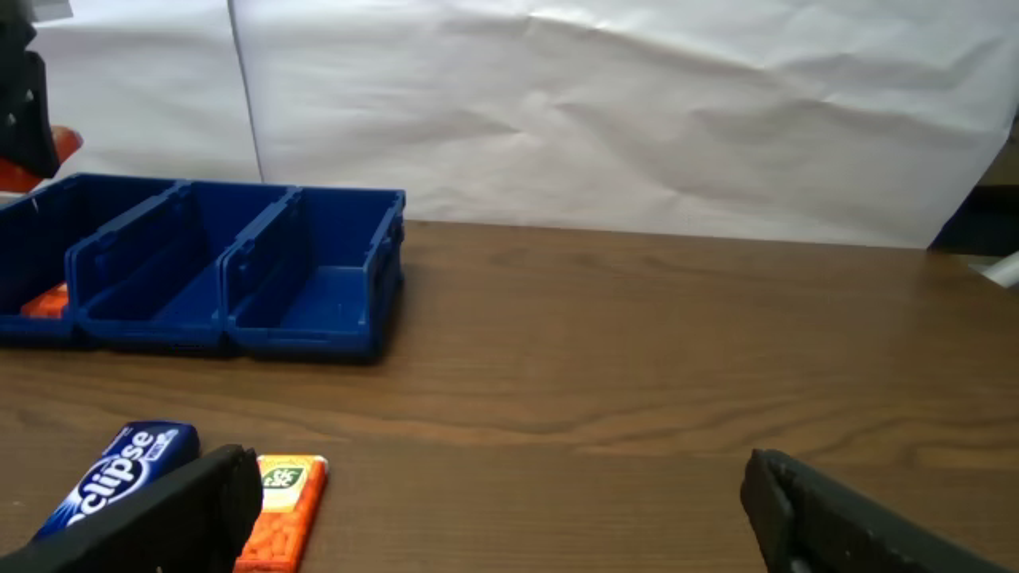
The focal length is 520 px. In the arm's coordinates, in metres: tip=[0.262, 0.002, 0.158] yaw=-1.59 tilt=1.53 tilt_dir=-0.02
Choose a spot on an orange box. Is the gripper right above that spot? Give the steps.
Orange box: at (284, 484)
Where the gripper would land: below the image
Offset right in the image ≈ -0.109 m
Offset up in the image ≈ 0.107 m
Image right, in the arm's axes = (cos(yaw), sin(yaw)) = (cos(-1.59), sin(-1.59)) = (-0.019, -1.000)
Image up, in the arm's axes = (-sin(yaw), cos(yaw)) = (1.000, -0.019)
Move = offset right × image right + offset up × image up = -0.109 × (-0.019, -1.000) + 0.107 × (1.000, -0.019) = (0.109, 0.107) m
Target = tip + move = (0.262, 0.002) + (0.109, 0.107) = (0.371, 0.109) m
Distance to move = √(0.109² + 0.107²) = 0.153 m
Lined up (within 0.02 m)? 0.153 ≥ 0.02, so no
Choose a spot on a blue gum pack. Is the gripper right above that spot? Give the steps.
Blue gum pack: at (120, 468)
Where the gripper would land: below the image
Offset right in the image ≈ -0.189 m
Offset up in the image ≈ 0.104 m
Image right, in the arm's axes = (cos(yaw), sin(yaw)) = (cos(-1.59), sin(-1.59)) = (-0.019, -1.000)
Image up, in the arm's axes = (-sin(yaw), cos(yaw)) = (1.000, -0.019)
Move = offset right × image right + offset up × image up = -0.189 × (-0.019, -1.000) + 0.104 × (1.000, -0.019) = (0.108, 0.187) m
Target = tip + move = (0.262, 0.002) + (0.108, 0.187) = (0.370, 0.189) m
Distance to move = √(0.108² + 0.187²) = 0.216 m
Lined up (within 0.02 m)? 0.216 ≥ 0.02, so no
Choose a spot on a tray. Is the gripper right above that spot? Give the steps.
Tray: at (241, 263)
Where the gripper would land: below the image
Offset right in the image ≈ -0.182 m
Offset up in the image ≈ 0.244 m
Image right, in the arm's axes = (cos(yaw), sin(yaw)) = (cos(-1.59), sin(-1.59)) = (-0.019, -1.000)
Image up, in the arm's axes = (-sin(yaw), cos(yaw)) = (1.000, -0.019)
Move = offset right × image right + offset up × image up = -0.182 × (-0.019, -1.000) + 0.244 × (1.000, -0.019) = (0.247, 0.177) m
Target = tip + move = (0.262, 0.002) + (0.247, 0.177) = (0.509, 0.179) m
Distance to move = √(0.247² + 0.177²) = 0.304 m
Lined up (within 0.02 m)? 0.304 ≥ 0.02, so no
